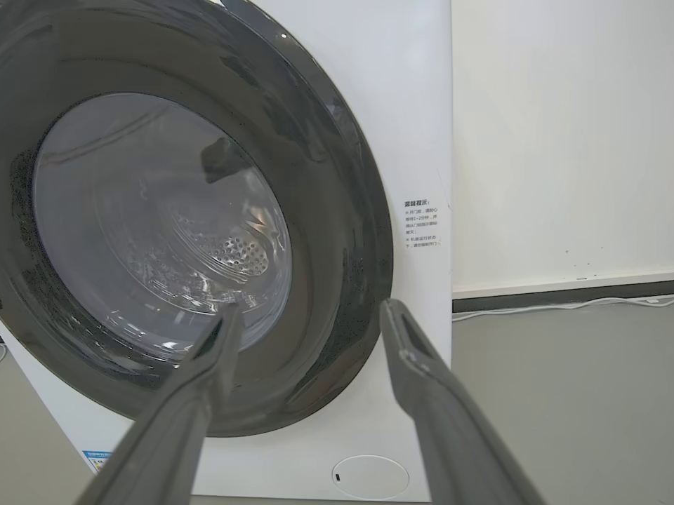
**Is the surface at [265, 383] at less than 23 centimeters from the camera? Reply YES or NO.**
NO.

